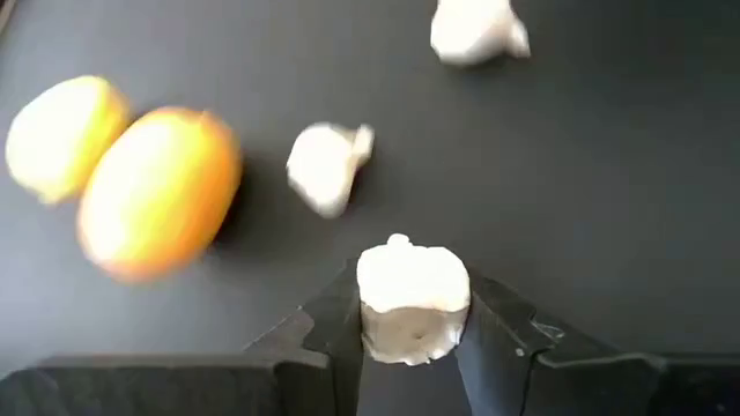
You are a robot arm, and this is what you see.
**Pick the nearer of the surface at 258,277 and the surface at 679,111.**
surface at 679,111

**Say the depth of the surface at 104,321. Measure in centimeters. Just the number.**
22.6

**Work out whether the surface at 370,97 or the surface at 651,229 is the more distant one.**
surface at 370,97

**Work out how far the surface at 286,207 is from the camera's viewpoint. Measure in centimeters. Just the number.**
19.5

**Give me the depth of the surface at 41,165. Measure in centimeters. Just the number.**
20.4

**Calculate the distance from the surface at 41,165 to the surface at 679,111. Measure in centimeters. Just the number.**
30.8

